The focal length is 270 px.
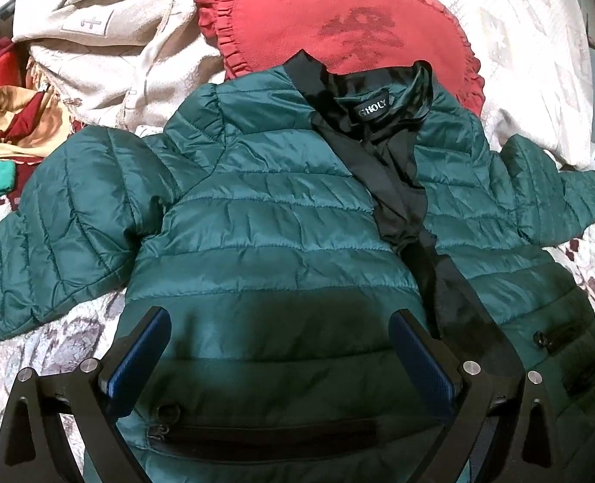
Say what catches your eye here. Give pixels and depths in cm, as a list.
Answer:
- red heart-shaped pillow (347, 24): 23.0 cm
- dark green quilted puffer jacket (274, 234): 20.7 cm

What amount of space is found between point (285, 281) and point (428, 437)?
5.09 inches

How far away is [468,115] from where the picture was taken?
0.293 metres

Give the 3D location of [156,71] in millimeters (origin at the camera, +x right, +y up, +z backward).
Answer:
(-188, 234, -270)

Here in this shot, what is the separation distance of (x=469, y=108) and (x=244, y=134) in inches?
14.37

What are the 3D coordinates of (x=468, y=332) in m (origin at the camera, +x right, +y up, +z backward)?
(0.111, -0.058, -0.137)

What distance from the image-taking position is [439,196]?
0.901ft

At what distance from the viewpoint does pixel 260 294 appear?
0.531 feet

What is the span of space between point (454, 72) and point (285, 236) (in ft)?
1.137

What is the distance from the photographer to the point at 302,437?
0.100 meters

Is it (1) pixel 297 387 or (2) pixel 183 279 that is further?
(2) pixel 183 279

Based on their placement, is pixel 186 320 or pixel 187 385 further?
pixel 186 320

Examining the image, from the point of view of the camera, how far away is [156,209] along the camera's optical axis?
7.55 inches

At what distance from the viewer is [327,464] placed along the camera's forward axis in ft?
0.292

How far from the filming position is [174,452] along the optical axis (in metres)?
0.086

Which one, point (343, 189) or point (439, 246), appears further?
point (343, 189)

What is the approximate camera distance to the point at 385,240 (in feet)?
0.729

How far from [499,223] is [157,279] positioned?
1.207ft
